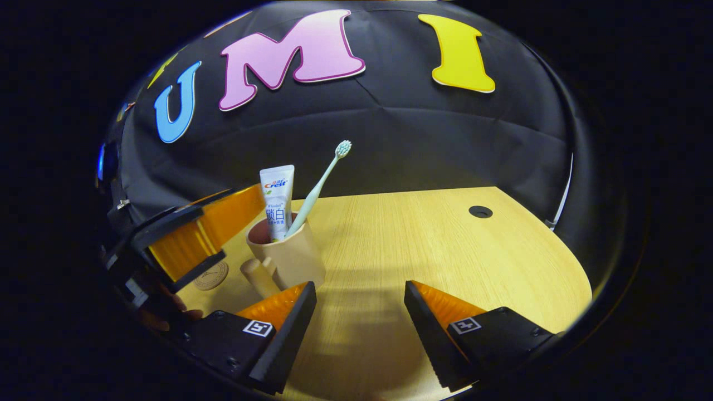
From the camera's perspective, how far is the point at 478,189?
0.402m

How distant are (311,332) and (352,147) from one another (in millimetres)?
387

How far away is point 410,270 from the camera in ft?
0.687

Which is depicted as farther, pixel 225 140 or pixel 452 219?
pixel 225 140

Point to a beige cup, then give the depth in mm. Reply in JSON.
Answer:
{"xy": [292, 259], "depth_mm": 169}

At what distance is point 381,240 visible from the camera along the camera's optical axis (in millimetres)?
282

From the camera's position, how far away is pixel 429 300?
102mm

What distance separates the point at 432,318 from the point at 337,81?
419 millimetres

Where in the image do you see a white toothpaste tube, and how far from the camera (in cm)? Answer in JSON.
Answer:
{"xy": [277, 200], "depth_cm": 19.6}

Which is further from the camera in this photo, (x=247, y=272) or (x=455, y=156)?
(x=455, y=156)

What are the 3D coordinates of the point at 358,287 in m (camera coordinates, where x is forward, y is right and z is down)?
(0.198, 0.001, 0.114)

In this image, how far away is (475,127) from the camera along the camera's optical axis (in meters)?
0.319

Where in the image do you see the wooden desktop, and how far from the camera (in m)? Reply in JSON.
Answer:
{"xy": [445, 250], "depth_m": 0.230}

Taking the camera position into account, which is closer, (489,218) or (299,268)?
(299,268)

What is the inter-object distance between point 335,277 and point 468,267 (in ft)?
0.583

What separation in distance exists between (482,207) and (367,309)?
1.057 feet

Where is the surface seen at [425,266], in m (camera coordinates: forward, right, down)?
(0.211, 0.089, 0.092)

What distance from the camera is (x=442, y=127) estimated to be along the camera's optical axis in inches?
13.11

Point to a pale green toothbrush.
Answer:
(320, 186)

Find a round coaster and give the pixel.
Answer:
(211, 277)

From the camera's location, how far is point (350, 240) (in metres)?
0.294

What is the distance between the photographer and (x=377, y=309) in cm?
16.3
